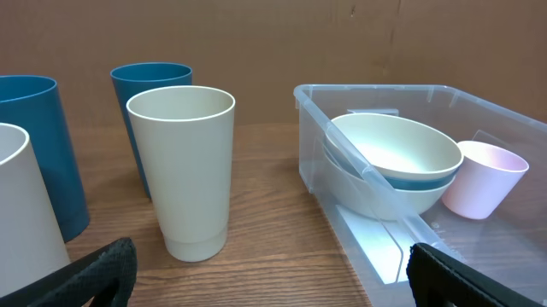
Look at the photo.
Operator: To reach the blue cup at [31, 109], does the white bowl at [411, 152] need to go left or right, judging by the image?
Robot: Left.
Operator: Getting the container at [498, 243] to the blue cup at [31, 109] means moving it which way on screen, right or left?
Robot: Left.
Operator: Is the blue cup at [31, 109] closer to the camera than the container at [498, 243]? Answer closer if so, farther if not.
Robot: Closer.
Operator: Would getting the blue cup at [31, 109] to the white bowl at [411, 152] involve moving it closer to the camera or farther from the camera?
Robot: Farther.
